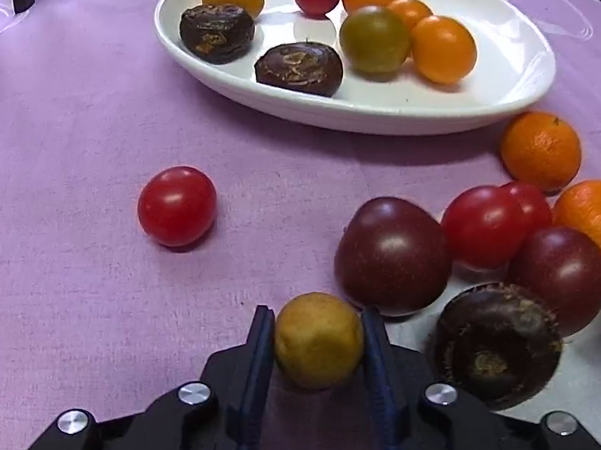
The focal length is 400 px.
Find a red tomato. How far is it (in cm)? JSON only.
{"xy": [178, 201], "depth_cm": 13.5}
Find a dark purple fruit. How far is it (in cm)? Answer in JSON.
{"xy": [392, 265], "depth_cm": 11.6}
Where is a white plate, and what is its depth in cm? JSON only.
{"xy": [511, 74], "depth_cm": 22.4}
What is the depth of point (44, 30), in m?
0.244
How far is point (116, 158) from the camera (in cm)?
17.0
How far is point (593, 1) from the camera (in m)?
0.402
